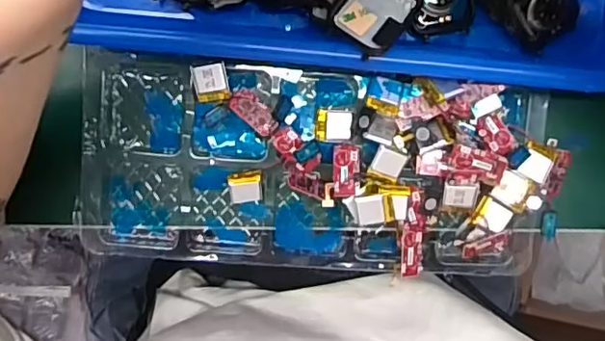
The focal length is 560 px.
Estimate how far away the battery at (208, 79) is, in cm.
31.1
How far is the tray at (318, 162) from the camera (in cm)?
32.0
